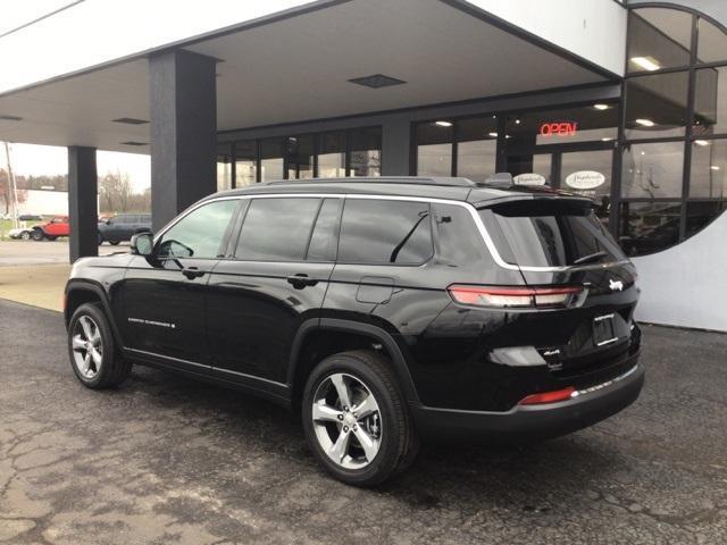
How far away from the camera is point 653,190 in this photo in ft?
30.2

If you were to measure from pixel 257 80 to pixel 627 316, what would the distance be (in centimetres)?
770

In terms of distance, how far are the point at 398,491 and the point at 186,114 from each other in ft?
19.6

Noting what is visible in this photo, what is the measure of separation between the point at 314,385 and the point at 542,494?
1455mm

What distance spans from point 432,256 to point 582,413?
3.74 ft

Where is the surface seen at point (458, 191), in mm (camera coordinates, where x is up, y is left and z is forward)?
(454, -530, 3527)

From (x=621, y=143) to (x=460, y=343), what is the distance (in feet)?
24.5

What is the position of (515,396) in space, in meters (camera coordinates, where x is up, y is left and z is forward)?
(-0.62, -0.76, 3.14)

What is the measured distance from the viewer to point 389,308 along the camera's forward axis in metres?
3.44

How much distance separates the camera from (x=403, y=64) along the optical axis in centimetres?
888

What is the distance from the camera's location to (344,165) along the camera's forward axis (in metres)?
13.6

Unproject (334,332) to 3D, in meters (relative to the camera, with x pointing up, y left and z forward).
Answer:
(-0.35, 0.17, 3.73)

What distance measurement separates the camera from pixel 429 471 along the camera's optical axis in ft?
12.8

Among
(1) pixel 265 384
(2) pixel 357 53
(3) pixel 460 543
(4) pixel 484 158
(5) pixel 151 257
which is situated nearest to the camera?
(3) pixel 460 543

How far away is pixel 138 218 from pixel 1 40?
22370 mm

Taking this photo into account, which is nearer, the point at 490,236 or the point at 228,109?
the point at 490,236

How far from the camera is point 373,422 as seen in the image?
11.8 feet

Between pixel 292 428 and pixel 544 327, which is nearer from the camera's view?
pixel 544 327

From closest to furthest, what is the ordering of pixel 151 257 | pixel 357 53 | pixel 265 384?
1. pixel 265 384
2. pixel 151 257
3. pixel 357 53

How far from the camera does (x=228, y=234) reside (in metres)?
4.56

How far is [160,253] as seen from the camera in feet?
16.5

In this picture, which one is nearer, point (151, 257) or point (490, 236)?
point (490, 236)

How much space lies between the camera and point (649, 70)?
9195mm
